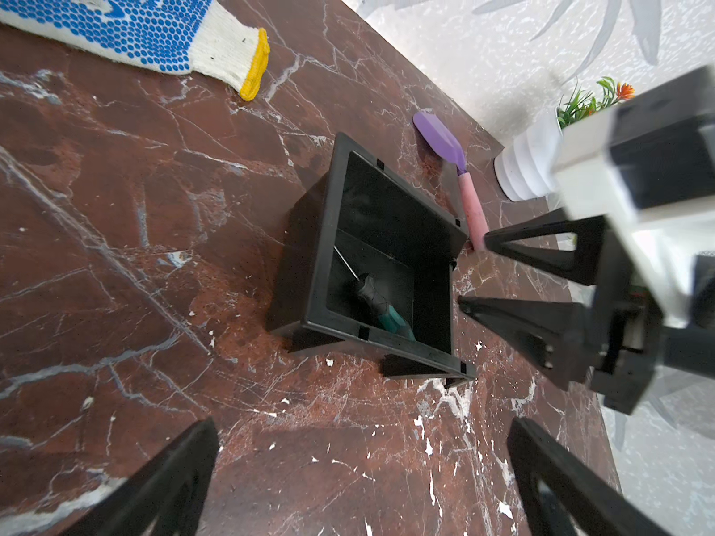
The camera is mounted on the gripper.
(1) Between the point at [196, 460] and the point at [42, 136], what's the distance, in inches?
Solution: roughly 7.2 inches
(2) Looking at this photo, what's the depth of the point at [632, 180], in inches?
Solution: Somewhere near 4.2 inches.
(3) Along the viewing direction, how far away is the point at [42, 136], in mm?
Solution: Depth: 161 millimetres.
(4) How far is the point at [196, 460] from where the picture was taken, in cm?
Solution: It's about 8.5 centimetres away.
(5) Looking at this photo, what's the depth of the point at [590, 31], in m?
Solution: The point at [590, 31] sits about 0.466 metres away.
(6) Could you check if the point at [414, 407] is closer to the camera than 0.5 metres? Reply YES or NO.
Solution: YES
